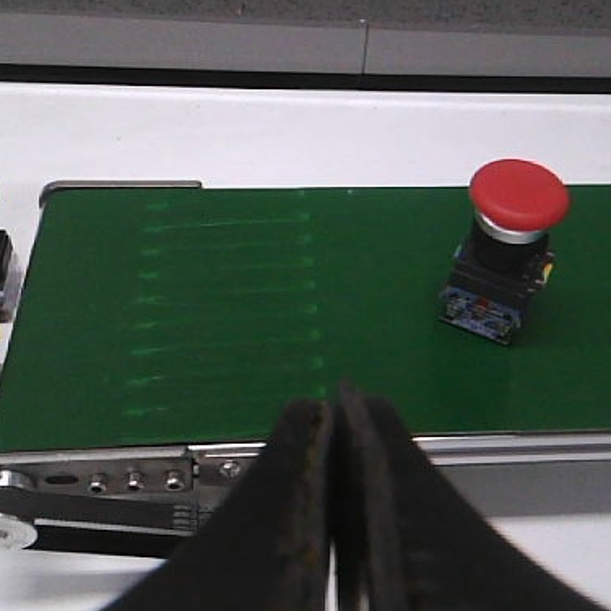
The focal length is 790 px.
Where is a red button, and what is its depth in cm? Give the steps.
Position in the image: (519, 194)
Opposite edges: (470, 195), (567, 195)
Apparent span = 567 - 470 = 97 px
Physical span ≈ 3.7 cm
Distance from the camera = focal length * physical span / apparent span = 790 * 3.7 / 97 = 30.1 cm
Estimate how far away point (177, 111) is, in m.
0.56
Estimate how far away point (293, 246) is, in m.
0.38
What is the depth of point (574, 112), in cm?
58.5
